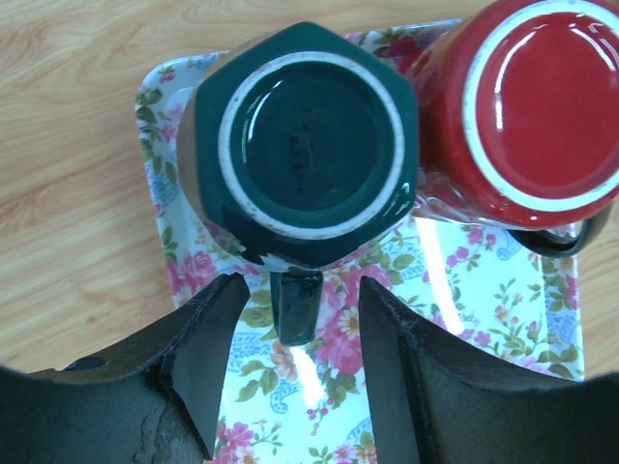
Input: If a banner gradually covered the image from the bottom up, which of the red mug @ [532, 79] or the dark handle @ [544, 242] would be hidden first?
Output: The dark handle.
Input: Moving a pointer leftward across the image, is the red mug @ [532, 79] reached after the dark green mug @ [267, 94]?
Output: No.
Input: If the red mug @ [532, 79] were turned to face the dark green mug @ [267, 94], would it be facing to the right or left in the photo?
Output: Left.
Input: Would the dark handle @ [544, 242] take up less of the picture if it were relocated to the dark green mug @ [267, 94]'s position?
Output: No.
